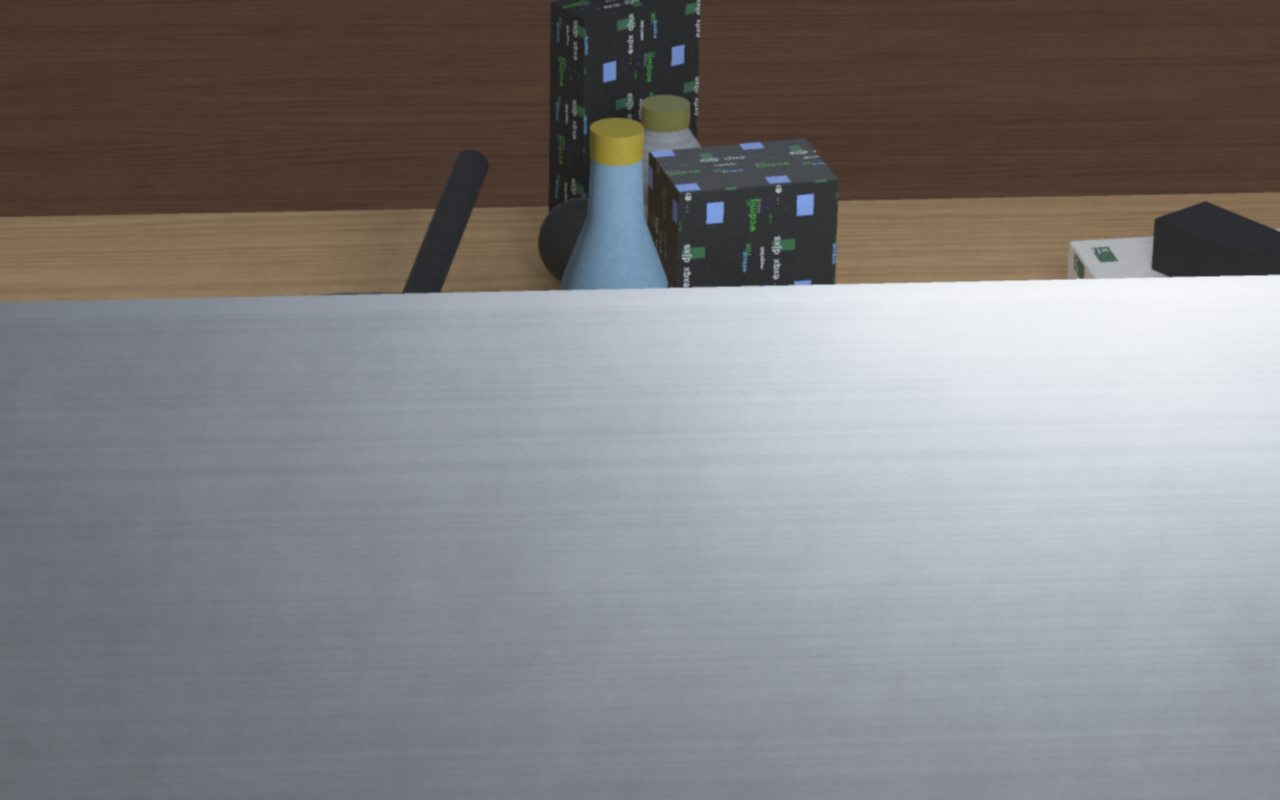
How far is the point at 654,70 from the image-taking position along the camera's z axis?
3.257 meters

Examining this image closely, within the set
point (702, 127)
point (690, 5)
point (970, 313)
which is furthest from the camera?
point (702, 127)

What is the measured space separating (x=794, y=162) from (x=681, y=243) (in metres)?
0.088

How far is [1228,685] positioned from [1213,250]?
0.582 metres

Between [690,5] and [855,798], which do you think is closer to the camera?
[855,798]

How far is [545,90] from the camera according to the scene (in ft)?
17.905

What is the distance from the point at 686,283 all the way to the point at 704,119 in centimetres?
242.0

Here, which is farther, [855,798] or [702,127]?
[702,127]

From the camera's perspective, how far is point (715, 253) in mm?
2977

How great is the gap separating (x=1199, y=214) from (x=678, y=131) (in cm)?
32.2

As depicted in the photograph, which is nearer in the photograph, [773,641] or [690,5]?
[773,641]

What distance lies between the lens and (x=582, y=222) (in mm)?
3213

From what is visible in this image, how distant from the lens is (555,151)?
3.272 metres

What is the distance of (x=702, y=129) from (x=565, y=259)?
215.9 cm

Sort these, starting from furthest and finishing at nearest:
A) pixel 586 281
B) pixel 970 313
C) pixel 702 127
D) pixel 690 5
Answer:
pixel 702 127 > pixel 690 5 > pixel 586 281 > pixel 970 313

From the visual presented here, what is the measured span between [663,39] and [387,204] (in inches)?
75.88

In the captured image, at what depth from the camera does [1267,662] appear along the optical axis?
2.568 metres

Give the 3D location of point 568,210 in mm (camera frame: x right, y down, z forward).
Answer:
(-45, -119, 3220)

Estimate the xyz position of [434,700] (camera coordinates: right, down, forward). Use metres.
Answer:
(-0.101, 0.148, 2.533)

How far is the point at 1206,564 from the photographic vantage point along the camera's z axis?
2.541 metres

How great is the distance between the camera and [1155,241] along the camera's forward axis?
3.138m

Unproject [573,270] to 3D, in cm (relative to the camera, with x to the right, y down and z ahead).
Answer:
(-3.7, -7.3, 288.6)

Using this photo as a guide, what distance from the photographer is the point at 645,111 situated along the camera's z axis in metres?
3.149
